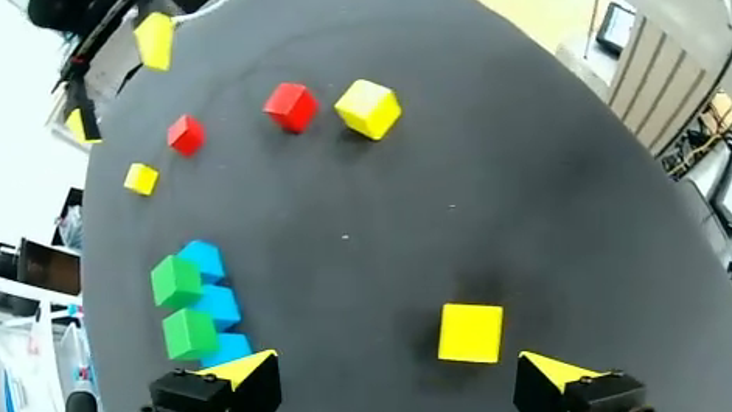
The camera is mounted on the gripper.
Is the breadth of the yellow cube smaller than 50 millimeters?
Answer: Yes.
